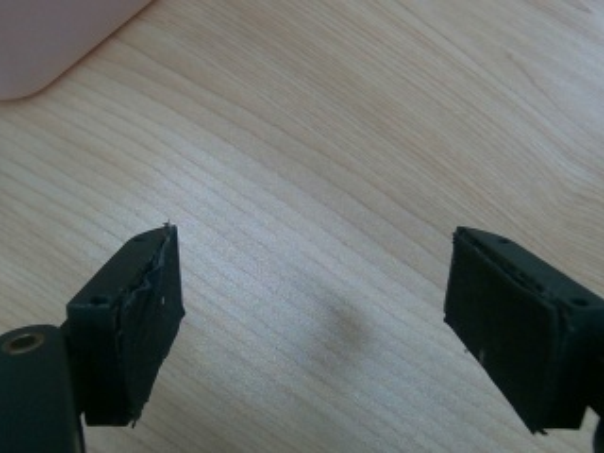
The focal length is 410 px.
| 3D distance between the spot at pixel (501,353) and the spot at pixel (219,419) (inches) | 3.2 |
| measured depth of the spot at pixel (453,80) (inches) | 7.2 |
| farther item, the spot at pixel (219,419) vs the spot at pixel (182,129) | spot at pixel (182,129) |
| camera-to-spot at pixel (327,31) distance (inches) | 7.0 |
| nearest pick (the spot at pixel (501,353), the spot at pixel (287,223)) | spot at pixel (501,353) |
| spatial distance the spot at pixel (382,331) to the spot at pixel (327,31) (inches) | 5.0 |
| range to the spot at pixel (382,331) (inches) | 5.5 |
